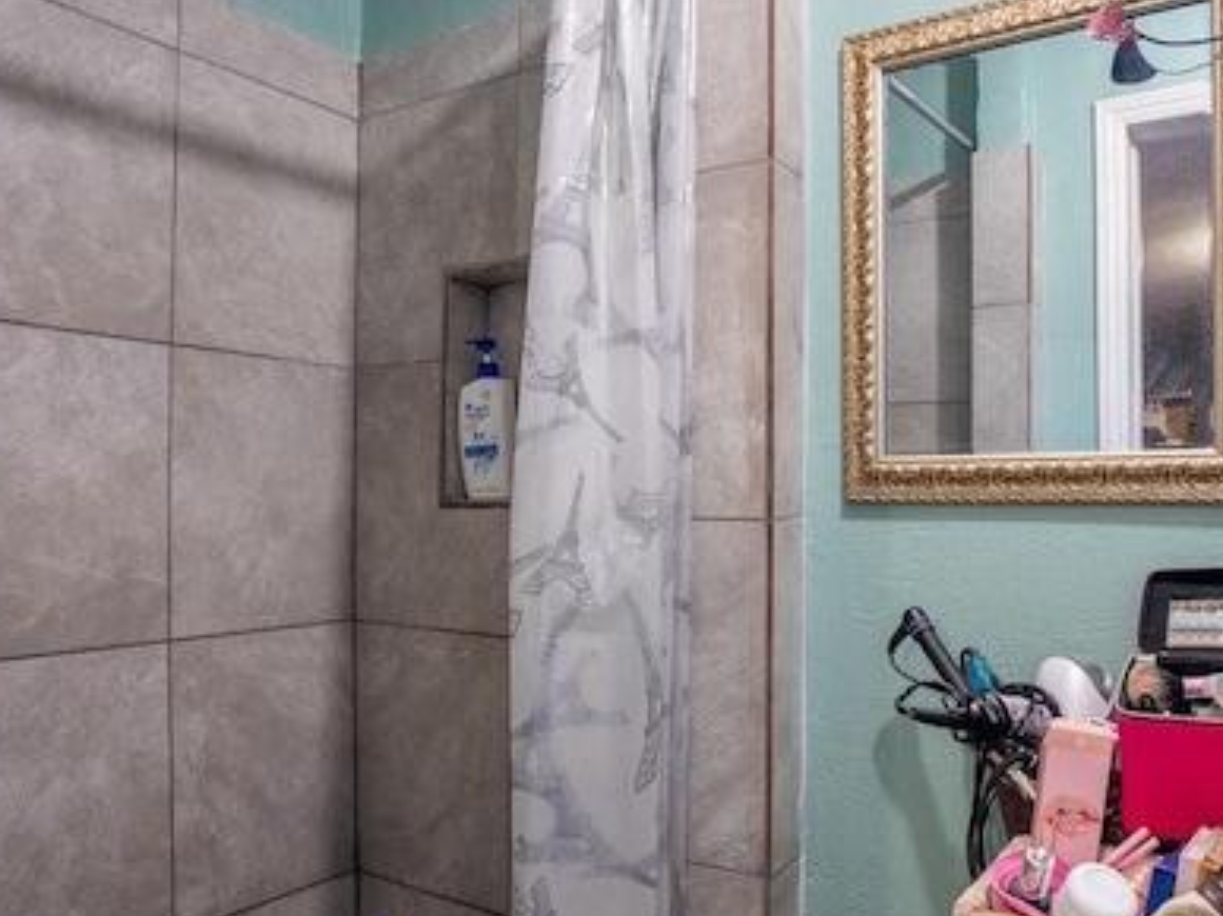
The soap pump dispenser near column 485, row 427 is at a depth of 146 centimeters.
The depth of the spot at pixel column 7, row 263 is 120 centimeters.
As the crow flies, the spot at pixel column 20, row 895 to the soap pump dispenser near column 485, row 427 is 75 centimeters.
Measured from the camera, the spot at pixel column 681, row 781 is 121 centimeters away.
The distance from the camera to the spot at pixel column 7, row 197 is 120 centimeters.
